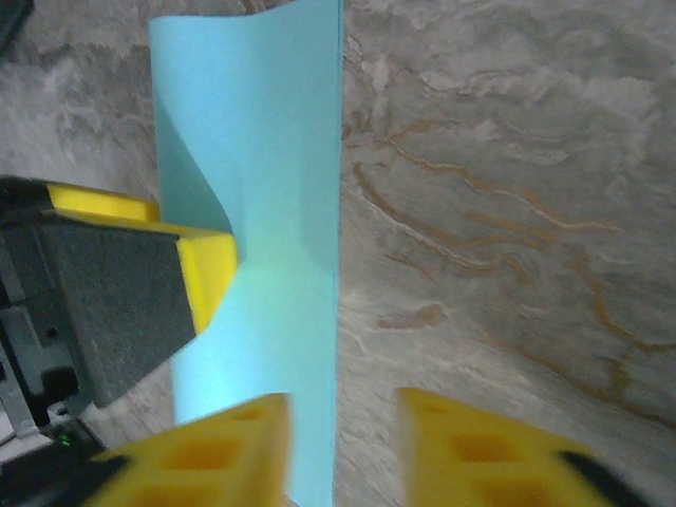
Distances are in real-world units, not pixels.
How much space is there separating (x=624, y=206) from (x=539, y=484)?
0.06 meters

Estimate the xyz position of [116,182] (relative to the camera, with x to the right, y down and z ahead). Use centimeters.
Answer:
(-14.3, -4.6, 26.3)

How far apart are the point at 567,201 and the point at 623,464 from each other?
0.06 metres

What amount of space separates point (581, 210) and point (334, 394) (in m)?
0.10

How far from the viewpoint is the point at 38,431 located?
119 millimetres

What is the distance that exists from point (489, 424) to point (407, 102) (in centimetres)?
8.3

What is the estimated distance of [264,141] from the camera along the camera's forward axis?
15.6 centimetres

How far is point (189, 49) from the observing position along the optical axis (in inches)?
7.07

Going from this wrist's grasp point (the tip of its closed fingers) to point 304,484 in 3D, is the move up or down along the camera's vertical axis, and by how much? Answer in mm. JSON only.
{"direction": "down", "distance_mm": 61}

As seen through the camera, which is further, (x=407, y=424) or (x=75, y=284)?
(x=75, y=284)

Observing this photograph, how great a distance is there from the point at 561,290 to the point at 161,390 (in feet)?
0.82

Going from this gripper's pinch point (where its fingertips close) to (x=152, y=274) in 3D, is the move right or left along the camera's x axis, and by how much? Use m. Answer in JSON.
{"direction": "left", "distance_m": 0.059}

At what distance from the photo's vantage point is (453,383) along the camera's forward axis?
11.6cm

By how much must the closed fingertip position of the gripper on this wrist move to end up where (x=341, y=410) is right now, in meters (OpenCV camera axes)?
(0.000, 0.021, 0.056)

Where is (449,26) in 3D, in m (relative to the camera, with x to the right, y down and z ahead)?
(0.027, -0.057, 0.102)

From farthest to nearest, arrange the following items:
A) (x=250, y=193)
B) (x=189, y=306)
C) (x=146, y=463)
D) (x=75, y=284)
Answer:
(x=250, y=193) > (x=189, y=306) > (x=75, y=284) > (x=146, y=463)

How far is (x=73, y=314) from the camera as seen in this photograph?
0.11 m

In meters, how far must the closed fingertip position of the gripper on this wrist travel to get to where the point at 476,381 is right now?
0.04

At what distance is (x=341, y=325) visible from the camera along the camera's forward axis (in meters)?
0.14

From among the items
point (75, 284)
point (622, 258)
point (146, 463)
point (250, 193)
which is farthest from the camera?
point (250, 193)

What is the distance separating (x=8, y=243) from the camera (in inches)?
4.15

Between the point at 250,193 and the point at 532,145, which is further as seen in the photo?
the point at 250,193

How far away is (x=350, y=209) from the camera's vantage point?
0.436ft

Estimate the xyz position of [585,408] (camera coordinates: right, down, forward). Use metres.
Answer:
(0.056, 0.035, 0.093)

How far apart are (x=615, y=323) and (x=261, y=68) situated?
0.14 metres

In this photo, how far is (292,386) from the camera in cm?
16.7

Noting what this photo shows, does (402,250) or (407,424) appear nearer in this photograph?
(407,424)
